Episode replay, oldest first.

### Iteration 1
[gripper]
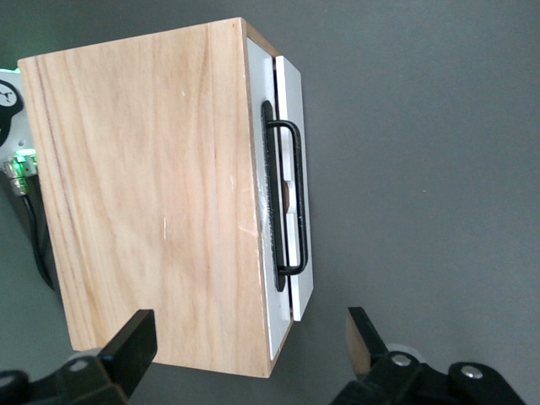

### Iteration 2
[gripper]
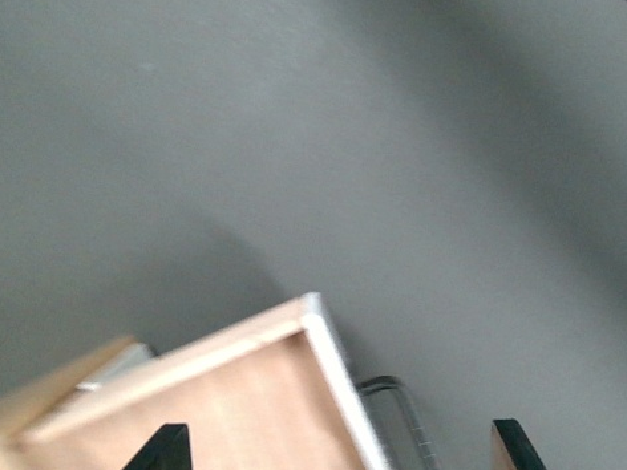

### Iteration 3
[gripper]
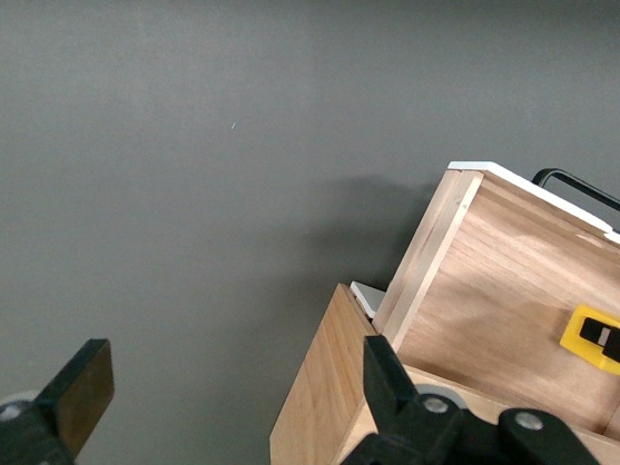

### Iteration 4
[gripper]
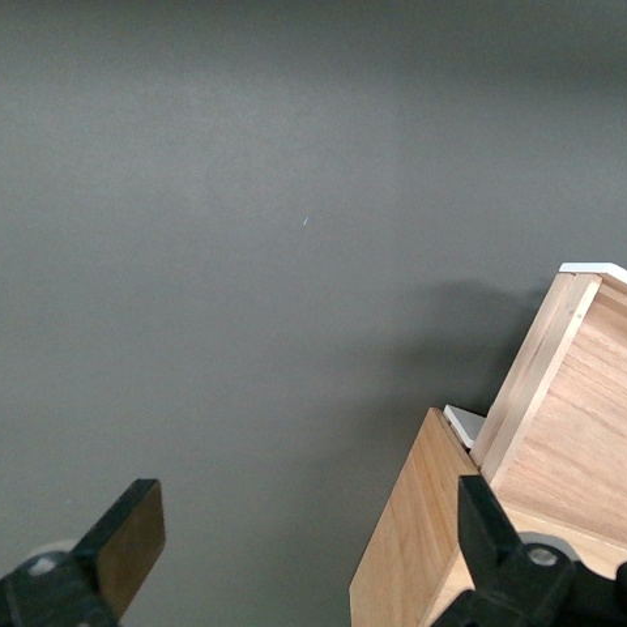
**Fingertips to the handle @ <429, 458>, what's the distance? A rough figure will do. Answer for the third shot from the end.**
16 inches

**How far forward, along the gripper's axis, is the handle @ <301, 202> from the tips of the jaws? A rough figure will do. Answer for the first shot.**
8 inches

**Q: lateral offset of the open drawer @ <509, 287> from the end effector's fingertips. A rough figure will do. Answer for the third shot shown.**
right 11 inches

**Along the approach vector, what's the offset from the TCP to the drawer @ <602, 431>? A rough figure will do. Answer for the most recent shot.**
12 inches

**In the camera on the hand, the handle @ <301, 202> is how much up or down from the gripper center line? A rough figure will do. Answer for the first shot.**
up 2 inches

